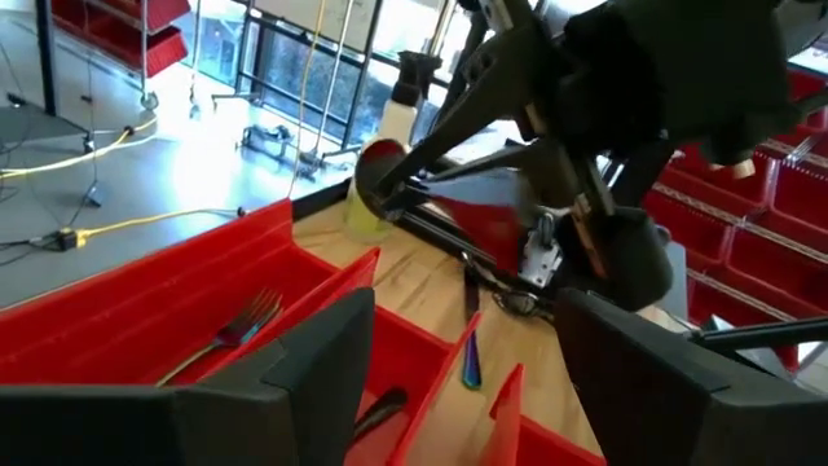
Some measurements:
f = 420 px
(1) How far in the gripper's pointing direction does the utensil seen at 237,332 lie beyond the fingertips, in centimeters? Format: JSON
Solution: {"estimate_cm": 22.0}
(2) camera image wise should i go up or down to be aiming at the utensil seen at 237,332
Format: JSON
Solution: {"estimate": "down"}
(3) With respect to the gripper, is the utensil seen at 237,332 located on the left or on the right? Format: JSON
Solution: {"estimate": "left"}
